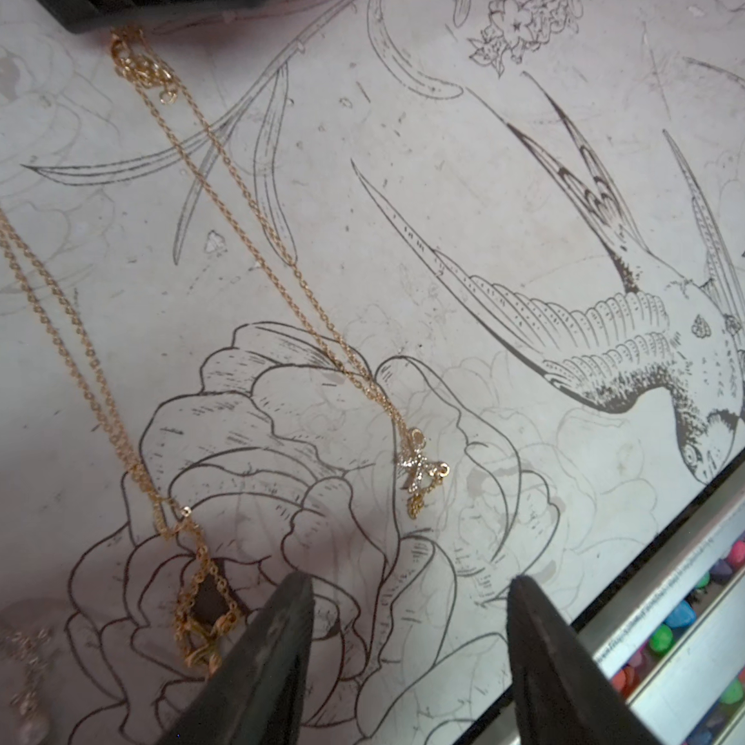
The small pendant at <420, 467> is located 4.4cm from the end effector's fingertips.
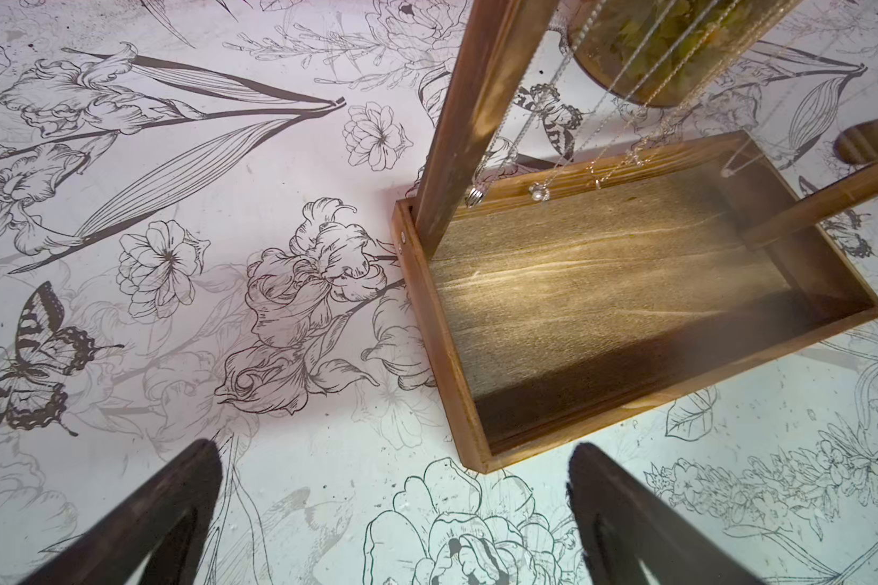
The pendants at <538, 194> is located 21.4cm from the end effector's fingertips.
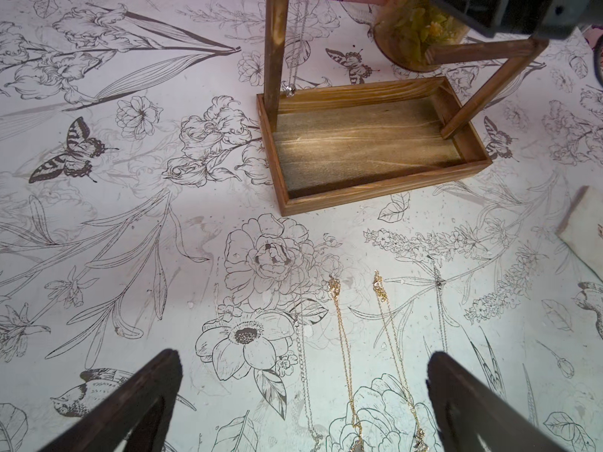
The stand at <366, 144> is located 33.0cm from the end effector's fingertips.
